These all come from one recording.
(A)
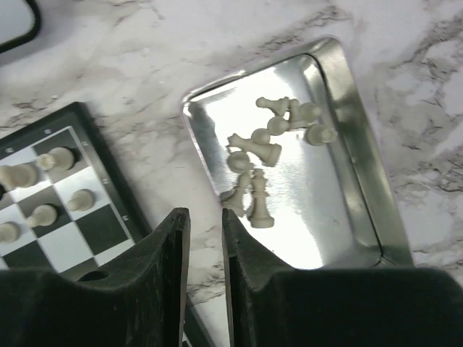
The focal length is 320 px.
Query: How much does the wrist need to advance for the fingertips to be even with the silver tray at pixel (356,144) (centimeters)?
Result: Measured along the approach axis, the fingertips are short of the silver tray at pixel (356,144) by 10.0 cm.
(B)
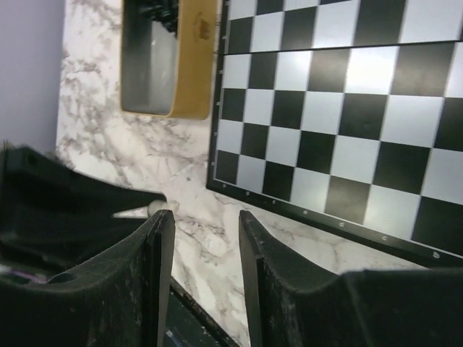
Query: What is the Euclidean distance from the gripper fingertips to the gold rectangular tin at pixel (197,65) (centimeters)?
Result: Distance from the fingertips to the gold rectangular tin at pixel (197,65): 22.7 cm.
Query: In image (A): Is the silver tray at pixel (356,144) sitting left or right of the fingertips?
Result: With the gripper as reference, the silver tray at pixel (356,144) sits to the right.
